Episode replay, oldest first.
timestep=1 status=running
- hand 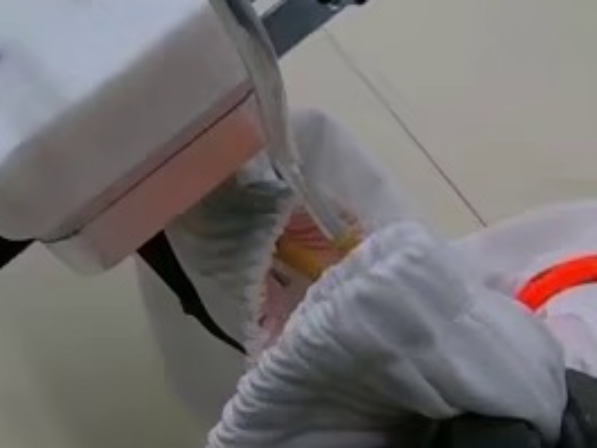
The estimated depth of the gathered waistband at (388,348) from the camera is 0.074 m.
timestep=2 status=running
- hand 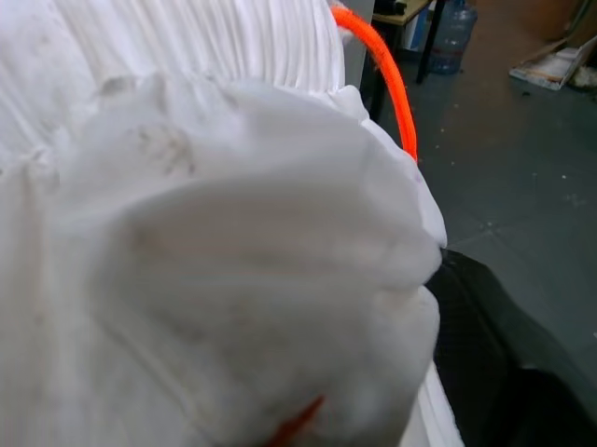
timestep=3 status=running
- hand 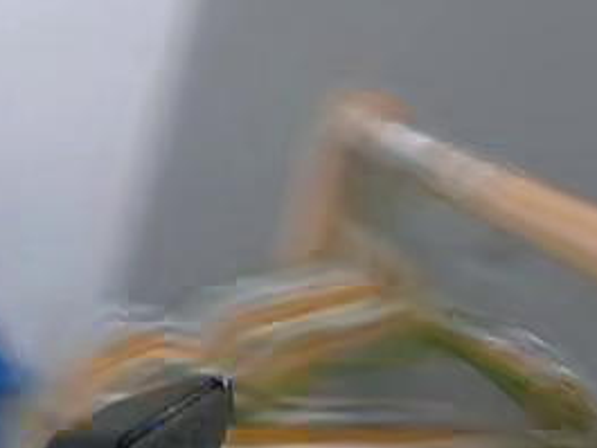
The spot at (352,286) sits 0.413 m from the camera.
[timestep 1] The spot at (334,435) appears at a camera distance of 0.082 m.
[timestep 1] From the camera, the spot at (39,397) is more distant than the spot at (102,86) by 0.139 m.
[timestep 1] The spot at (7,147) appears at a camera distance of 0.137 m.
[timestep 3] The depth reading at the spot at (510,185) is 0.353 m.
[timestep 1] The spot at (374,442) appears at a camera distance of 0.082 m.
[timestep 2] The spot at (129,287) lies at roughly 0.093 m from the camera.
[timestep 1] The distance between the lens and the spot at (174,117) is 0.145 m.
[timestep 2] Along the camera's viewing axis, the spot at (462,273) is 0.075 m out.
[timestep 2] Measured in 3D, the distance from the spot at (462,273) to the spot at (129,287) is 0.079 m.
